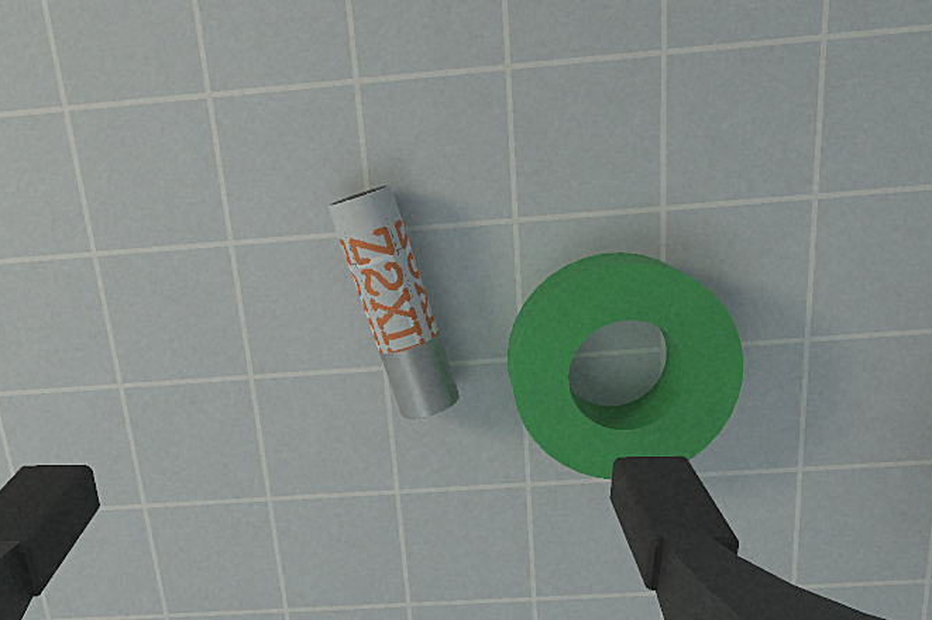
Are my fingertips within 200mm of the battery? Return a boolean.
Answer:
true
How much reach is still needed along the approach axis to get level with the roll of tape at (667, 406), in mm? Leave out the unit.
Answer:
106
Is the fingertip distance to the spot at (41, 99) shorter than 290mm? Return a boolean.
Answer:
true
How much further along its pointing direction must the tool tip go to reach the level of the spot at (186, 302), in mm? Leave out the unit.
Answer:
131
